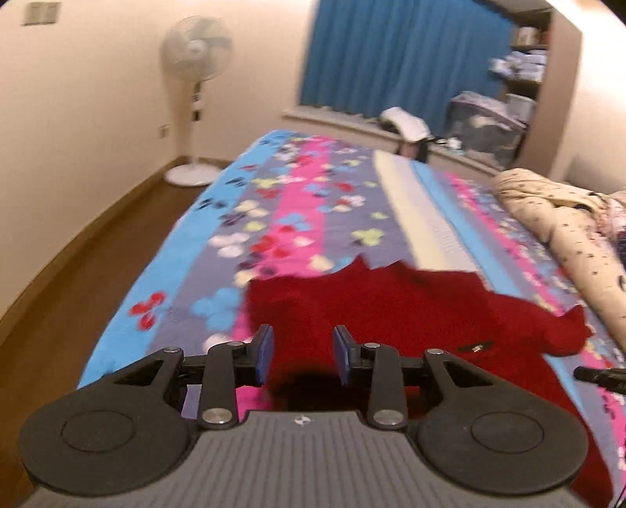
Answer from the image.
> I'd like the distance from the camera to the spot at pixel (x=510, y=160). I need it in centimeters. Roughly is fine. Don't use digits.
one hundred eighty-seven centimetres
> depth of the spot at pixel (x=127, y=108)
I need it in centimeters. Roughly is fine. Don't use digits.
one hundred sixteen centimetres
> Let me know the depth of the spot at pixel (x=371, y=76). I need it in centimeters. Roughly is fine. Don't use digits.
two hundred eleven centimetres
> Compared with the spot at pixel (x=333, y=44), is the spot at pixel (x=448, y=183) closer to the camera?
yep
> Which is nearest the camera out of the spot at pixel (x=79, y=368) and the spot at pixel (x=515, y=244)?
the spot at pixel (x=79, y=368)
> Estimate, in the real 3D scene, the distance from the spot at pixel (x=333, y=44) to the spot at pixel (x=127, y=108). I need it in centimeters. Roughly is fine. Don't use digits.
one hundred seventy-eight centimetres
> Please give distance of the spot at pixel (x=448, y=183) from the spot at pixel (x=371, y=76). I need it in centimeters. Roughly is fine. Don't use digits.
one hundred fifty centimetres
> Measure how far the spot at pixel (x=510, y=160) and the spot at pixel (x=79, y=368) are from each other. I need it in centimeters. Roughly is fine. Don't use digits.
two hundred ninety-six centimetres
